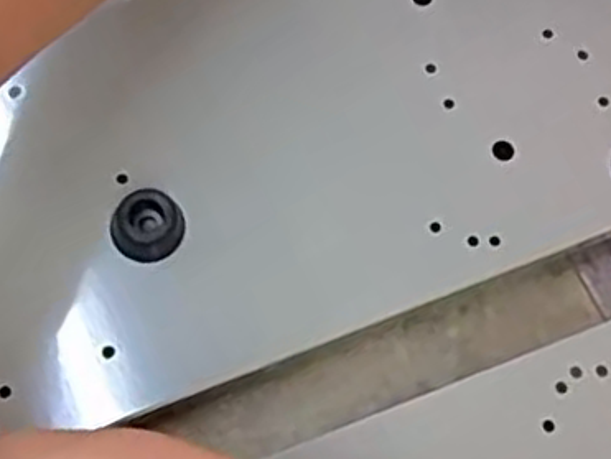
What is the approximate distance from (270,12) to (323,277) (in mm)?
105

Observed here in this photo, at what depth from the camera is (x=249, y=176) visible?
0.37 meters

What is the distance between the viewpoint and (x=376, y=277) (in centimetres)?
36.3

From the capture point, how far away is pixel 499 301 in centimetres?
38.8

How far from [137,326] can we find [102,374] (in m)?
0.02

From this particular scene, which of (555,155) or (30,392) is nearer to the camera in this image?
(30,392)

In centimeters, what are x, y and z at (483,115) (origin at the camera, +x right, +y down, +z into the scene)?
(6.4, -4.1, 38.7)

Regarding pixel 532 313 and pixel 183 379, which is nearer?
pixel 183 379

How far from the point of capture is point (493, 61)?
0.40 m

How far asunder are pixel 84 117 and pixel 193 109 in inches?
1.54

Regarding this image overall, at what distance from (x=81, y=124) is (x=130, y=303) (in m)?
0.07

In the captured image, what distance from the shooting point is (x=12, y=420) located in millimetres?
340

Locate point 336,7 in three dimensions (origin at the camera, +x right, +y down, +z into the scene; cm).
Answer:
(1.2, -8.4, 39.8)

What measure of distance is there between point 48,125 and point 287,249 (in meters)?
0.09

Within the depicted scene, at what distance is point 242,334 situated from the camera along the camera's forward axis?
0.35m

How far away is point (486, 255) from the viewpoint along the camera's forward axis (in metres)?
0.37

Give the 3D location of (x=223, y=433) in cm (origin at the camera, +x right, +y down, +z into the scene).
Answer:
(-2.8, 6.9, 36.0)

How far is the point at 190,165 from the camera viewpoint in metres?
0.37

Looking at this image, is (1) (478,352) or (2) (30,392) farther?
(1) (478,352)

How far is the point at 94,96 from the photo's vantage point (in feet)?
1.21

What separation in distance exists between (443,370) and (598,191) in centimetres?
8.3
